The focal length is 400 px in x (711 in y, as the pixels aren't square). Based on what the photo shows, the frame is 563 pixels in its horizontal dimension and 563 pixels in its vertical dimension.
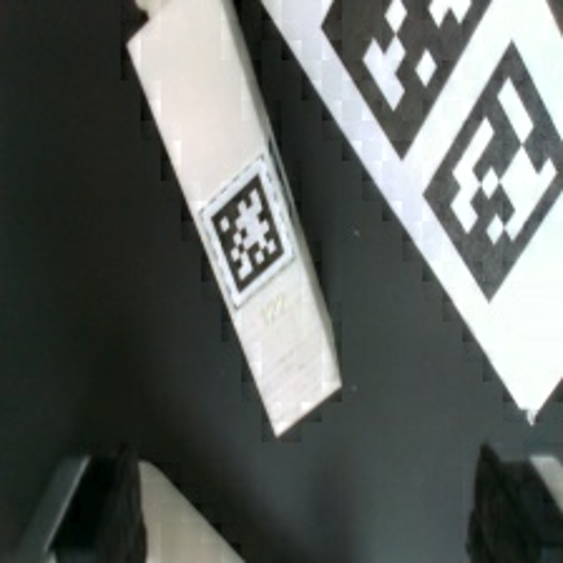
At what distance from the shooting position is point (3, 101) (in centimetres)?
15.9

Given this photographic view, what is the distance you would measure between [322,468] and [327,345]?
6.9cm

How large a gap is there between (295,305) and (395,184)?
0.058m

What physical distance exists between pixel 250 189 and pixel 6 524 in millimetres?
178

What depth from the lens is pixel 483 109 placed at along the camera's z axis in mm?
168

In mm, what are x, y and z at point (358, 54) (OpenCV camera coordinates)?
(29, -51, 160)

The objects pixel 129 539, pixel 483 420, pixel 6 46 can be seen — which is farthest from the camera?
pixel 483 420

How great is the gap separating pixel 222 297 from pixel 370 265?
0.228 feet

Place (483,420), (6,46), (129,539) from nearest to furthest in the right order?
(129,539)
(6,46)
(483,420)

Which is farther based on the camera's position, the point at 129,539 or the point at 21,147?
the point at 21,147

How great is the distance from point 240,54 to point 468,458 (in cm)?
16.9

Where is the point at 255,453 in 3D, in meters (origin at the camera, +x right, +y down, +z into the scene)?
(-0.016, 0.052, 0.207)

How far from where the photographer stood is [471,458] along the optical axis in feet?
0.700

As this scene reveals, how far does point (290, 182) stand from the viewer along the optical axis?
0.172 m

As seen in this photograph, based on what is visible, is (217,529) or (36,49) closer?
(36,49)

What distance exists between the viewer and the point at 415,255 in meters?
0.183

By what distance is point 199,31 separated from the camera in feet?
0.416

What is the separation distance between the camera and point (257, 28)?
0.157 meters

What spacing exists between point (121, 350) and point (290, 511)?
10.0 centimetres

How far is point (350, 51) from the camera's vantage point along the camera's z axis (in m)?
0.160

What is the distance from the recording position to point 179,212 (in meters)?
0.174

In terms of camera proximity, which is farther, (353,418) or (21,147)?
(353,418)

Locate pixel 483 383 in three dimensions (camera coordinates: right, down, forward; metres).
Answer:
(0.100, 0.030, 0.202)
